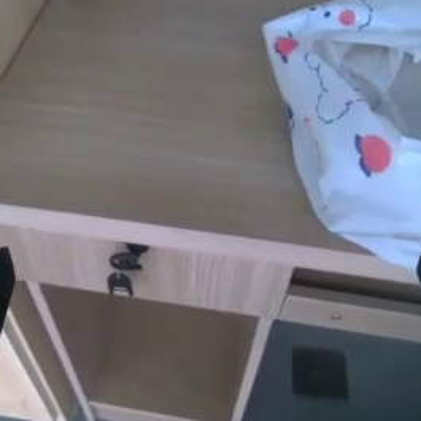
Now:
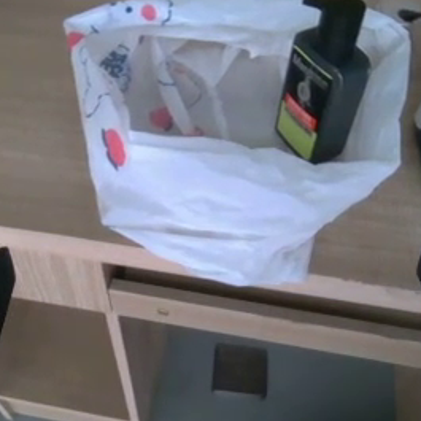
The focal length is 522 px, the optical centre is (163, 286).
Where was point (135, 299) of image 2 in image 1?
[310, 304]
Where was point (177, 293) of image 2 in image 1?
[356, 298]
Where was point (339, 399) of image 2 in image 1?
[419, 400]
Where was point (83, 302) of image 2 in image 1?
[251, 307]
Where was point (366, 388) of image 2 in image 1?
out of view
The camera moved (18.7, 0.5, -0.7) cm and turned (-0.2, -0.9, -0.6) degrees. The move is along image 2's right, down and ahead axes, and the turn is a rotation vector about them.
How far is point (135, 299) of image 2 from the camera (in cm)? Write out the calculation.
In image 1: (310, 304)
Lens distortion: small
Corrected for the turn = (310, 304) rotated by (0.2, 0.9, 0.6) degrees = (319, 304)
Disparity in x = 319 - 135 = 184 px
Pixels from centre = 319 - 163 = 156 px
Depth = (focal length · move right - pixels from centre · move ahead) / disparity = (522 · 18.7 - 156 · (-0.7)) / 184 = (9761.4 - (-109.2)) / 184 = 9870.6 / 184 = 53.6 cm
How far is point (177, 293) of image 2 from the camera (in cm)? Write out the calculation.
In image 1: (356, 298)
Lens distortion: small
Corrected for the turn = (356, 298) rotated by (0.2, 0.9, 0.6) degrees = (365, 298)
Disparity in x = 365 - 177 = 188 px
Pixels from centre = 365 - 163 = 202 px
Depth = (focal length · move right - pixels from centre · move ahead) / disparity = (522 · 18.7 - 202 · (-0.7)) / 188 = (9761.4 - (-141.4)) / 188 = 9902.8 / 188 = 52.7 cm
